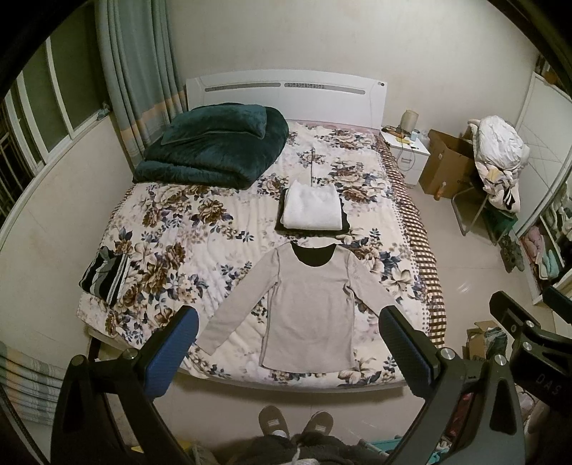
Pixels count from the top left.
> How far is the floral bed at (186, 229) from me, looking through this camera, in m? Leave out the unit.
0.939
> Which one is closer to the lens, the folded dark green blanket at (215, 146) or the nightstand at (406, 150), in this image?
folded dark green blanket
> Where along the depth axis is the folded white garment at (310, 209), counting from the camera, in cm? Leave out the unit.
90.5
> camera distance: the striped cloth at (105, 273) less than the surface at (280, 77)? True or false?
true
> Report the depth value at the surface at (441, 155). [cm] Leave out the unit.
148.3
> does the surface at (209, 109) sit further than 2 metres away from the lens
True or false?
false
